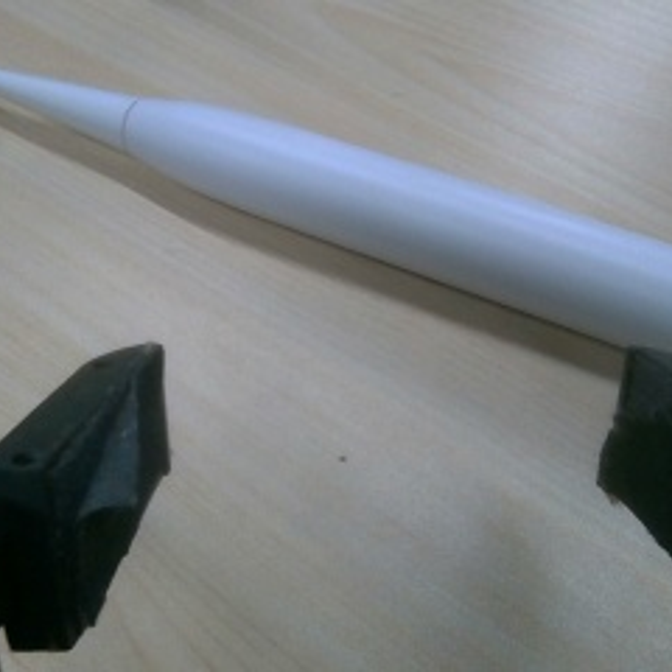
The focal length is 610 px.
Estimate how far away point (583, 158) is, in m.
0.179
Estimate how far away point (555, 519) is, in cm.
13.1
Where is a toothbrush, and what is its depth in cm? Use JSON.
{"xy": [606, 281], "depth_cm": 13.8}
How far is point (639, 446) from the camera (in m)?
0.087
